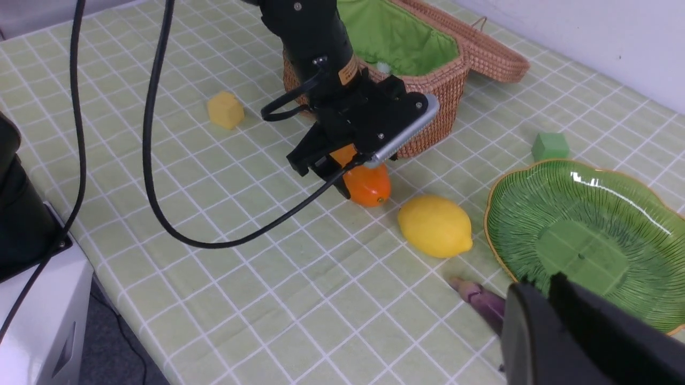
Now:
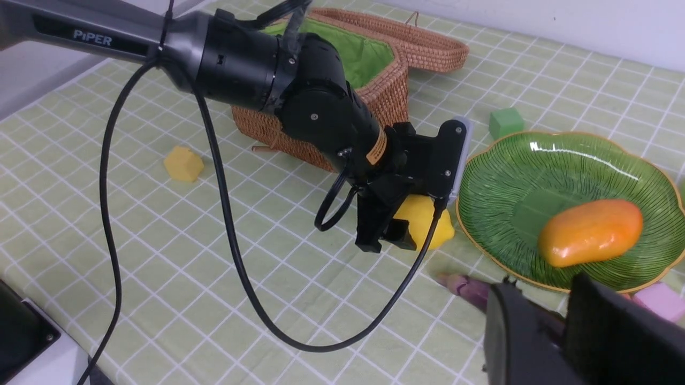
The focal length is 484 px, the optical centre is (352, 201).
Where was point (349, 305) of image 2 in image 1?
[358, 284]
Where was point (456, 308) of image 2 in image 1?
[463, 314]
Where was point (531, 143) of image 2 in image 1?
[571, 173]
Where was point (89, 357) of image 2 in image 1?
[94, 272]
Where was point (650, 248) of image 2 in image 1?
[665, 304]
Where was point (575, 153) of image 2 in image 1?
[612, 192]
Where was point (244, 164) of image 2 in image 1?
[283, 125]
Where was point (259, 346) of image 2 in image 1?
[263, 302]
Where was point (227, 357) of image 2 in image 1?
[230, 305]
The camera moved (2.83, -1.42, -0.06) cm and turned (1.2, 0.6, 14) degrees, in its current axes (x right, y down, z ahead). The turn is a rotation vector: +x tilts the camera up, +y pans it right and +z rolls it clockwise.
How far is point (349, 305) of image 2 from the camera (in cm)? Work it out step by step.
Same point in image 1: (358, 284)
Lens distortion: small
Without the rotation = (358, 284) rotated by (-1.2, -0.6, -14) degrees = (374, 291)
Shift in x = 374 - 349 = 25 px
Pixels from centre = 374 - 352 = 22 px
Depth = (focal length · move right - pixels from centre · move ahead) / shift = (484 · 2.83 - 22 · (-0.06)) / 25 = (1369.72 - (-1.32)) / 25 = 1371.04 / 25 = 54.8 cm
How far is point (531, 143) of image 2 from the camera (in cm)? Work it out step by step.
Same point in image 1: (571, 173)
Lens distortion: small
Without the rotation = (571, 173) rotated by (-1.2, -0.6, -14) degrees = (553, 132)
Shift in x = 553 - 531 = 22 px
Pixels from centre = 553 - 352 = 201 px
Depth = (focal length · move right - pixels from centre · move ahead) / shift = (484 · 2.83 - 201 · (-0.06)) / 22 = (1369.72 - (-12.06)) / 22 = 1381.78 / 22 = 62.8 cm
